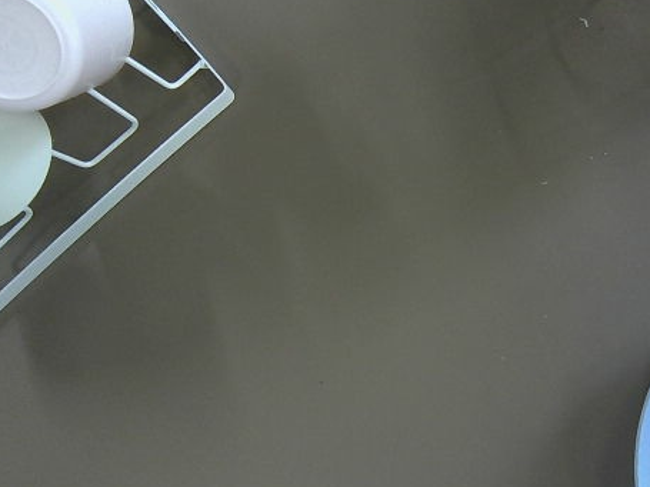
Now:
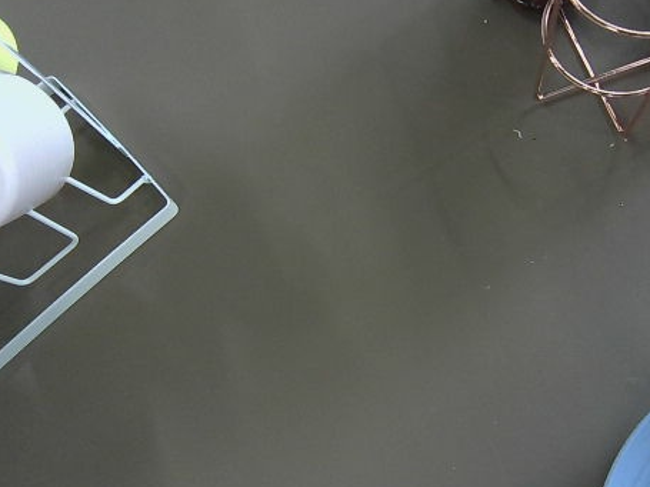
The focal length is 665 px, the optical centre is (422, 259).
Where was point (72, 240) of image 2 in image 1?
[132, 124]
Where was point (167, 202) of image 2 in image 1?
[224, 88]
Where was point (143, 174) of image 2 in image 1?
[200, 60]
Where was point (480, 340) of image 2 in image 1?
[534, 235]
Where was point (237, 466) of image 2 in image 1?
[293, 347]
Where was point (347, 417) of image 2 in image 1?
[399, 306]
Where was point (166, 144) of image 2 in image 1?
[222, 29]
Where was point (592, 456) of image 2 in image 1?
[642, 353]
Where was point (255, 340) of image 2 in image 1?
[310, 228]
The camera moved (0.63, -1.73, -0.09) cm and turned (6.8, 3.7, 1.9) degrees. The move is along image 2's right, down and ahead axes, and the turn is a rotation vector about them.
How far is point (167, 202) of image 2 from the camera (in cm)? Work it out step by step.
In image 1: (224, 88)
Lens distortion: small
Without the rotation = (224, 88) rotated by (-6.8, -3.7, -1.9) degrees = (177, 175)
Parallax in y = 175 - 202 = -27 px
Pixels from centre = 175 - 259 = -84 px
Depth = (focal length * move down - pixels from centre * move ahead) / parallax = (665 * (-1.73) - (-84) * (-0.09)) / (-27) = (-1150.45 - 7.56) / (-27) = -1158.01 / (-27) = 42.9 cm
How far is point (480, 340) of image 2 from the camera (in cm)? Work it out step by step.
In image 1: (534, 235)
Lens distortion: small
Without the rotation = (534, 235) rotated by (-6.8, -3.7, -1.9) degrees = (491, 311)
Parallax in y = 311 - 340 = -29 px
Pixels from centre = 311 - 259 = 52 px
Depth = (focal length * move down - pixels from centre * move ahead) / parallax = (665 * (-1.73) - 52 * (-0.09)) / (-29) = (-1150.45 - (-4.68)) / (-29) = -1145.77 / (-29) = 39.5 cm
